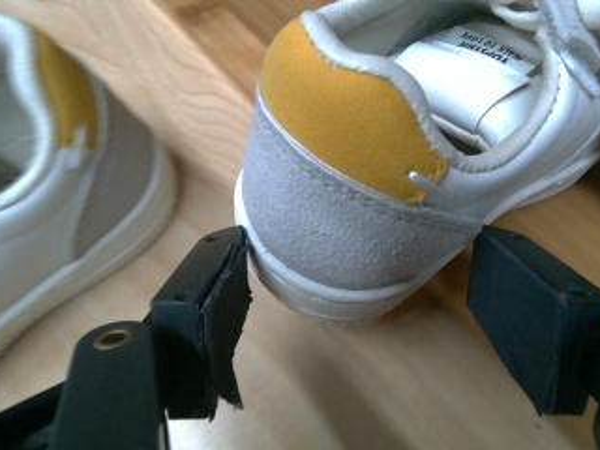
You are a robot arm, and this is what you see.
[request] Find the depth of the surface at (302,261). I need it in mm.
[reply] I'd estimate 85mm.
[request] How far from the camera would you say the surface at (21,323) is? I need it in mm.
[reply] Roughly 127mm from the viewpoint.
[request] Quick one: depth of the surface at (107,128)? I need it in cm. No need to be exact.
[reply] Roughly 11cm from the viewpoint.
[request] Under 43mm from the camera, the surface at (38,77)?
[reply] no
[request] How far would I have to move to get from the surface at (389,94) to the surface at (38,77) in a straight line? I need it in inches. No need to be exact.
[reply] 3in
